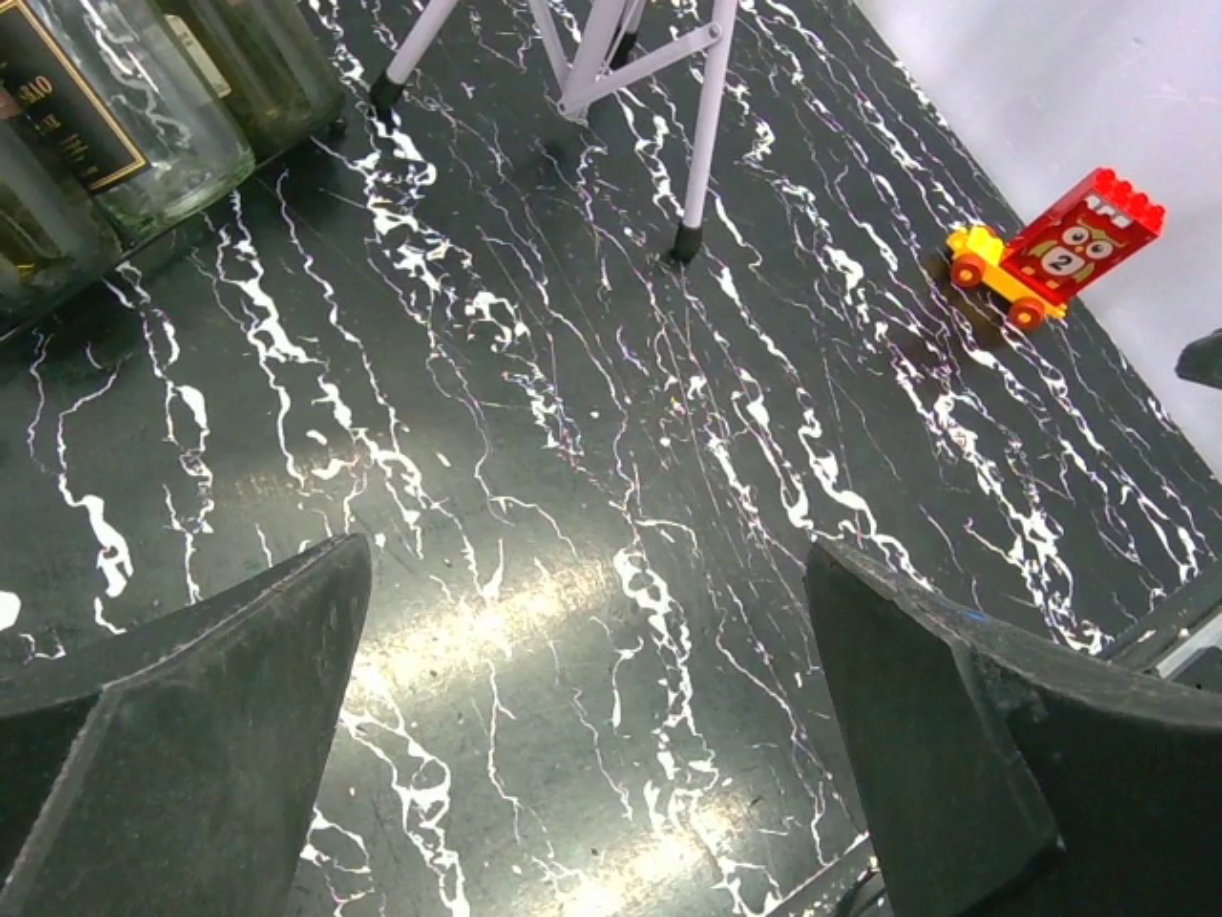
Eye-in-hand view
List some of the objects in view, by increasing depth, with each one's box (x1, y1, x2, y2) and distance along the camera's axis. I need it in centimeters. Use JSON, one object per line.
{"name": "green glass bottle", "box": [0, 90, 118, 336], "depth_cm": 34.6}
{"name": "green glass bottle", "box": [0, 0, 254, 241], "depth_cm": 35.2}
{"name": "green glass bottle", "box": [157, 0, 344, 159], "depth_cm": 41.2}
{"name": "grey metal tripod", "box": [370, 0, 739, 264], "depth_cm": 51.7}
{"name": "red yellow toy truck", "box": [947, 168, 1165, 331], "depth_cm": 57.3}

